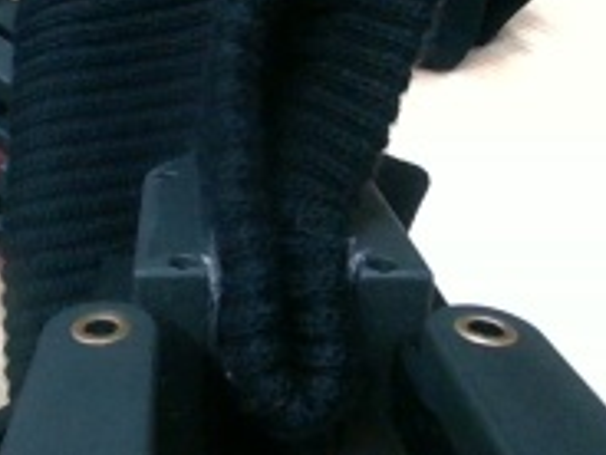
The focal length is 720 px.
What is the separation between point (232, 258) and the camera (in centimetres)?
7.5

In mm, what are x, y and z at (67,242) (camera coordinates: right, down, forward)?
(-32, 2, 94)

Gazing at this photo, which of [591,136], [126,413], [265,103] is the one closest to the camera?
[126,413]

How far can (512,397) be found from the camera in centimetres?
6.6

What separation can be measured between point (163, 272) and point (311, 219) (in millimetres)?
18

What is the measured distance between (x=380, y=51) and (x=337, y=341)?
32mm

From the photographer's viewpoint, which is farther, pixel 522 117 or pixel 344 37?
pixel 522 117

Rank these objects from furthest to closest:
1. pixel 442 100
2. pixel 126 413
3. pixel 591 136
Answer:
pixel 442 100 → pixel 591 136 → pixel 126 413

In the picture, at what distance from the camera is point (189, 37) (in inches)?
3.56

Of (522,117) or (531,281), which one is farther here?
(522,117)

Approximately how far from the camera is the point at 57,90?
90mm

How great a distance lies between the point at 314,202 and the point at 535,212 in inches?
8.05

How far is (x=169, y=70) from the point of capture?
0.298ft

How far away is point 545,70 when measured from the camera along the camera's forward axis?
0.313 metres

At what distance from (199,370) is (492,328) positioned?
0.099 ft

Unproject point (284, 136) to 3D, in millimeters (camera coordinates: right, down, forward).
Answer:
(-2, -11, 83)

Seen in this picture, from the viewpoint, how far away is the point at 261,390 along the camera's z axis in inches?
2.90

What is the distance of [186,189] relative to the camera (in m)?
0.087

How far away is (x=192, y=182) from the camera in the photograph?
8.8cm

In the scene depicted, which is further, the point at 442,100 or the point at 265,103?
the point at 442,100

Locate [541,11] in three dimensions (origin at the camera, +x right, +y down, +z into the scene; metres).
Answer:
(0.105, -0.097, 0.337)

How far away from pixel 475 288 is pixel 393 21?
0.606ft
